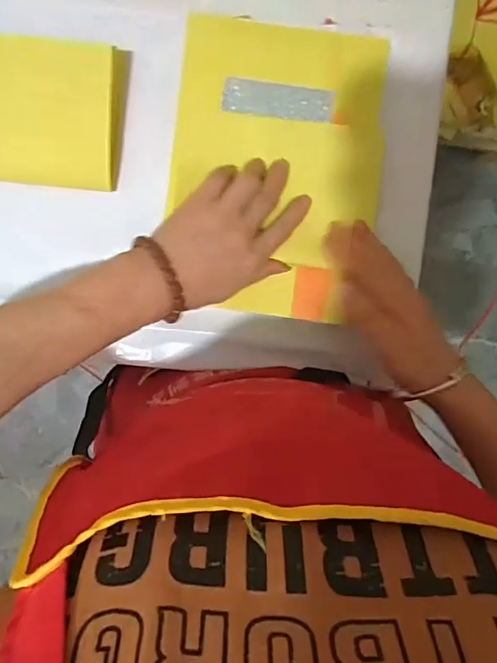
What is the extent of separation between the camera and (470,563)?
0.602ft

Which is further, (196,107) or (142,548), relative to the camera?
(196,107)

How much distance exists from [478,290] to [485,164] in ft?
1.051

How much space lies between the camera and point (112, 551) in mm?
183

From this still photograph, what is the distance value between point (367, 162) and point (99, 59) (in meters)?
0.220

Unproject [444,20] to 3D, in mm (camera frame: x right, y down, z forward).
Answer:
(163, -259, 411)

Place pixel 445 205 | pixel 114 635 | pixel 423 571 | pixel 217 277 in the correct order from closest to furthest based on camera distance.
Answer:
pixel 114 635 < pixel 423 571 < pixel 217 277 < pixel 445 205

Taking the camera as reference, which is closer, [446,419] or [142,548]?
[142,548]

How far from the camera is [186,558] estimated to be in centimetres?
17.9

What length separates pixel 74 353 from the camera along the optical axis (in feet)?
1.027

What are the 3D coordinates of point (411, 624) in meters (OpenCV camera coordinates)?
(0.052, 0.093, 0.164)

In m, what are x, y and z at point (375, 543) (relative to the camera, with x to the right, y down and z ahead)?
(0.047, 0.078, 0.189)

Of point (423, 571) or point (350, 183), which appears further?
point (350, 183)

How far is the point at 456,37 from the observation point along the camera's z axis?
85.2 cm

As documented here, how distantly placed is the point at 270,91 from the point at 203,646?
0.373 metres

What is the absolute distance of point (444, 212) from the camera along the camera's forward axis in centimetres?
130.1

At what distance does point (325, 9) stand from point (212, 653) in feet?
1.472

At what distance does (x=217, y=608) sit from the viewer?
0.545 feet

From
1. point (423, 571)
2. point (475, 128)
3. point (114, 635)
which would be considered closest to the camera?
point (114, 635)

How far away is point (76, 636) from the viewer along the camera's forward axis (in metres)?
0.160

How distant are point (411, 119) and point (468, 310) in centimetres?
103.7

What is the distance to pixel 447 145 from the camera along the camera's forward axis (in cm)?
120.4

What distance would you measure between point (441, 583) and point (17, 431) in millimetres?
1462
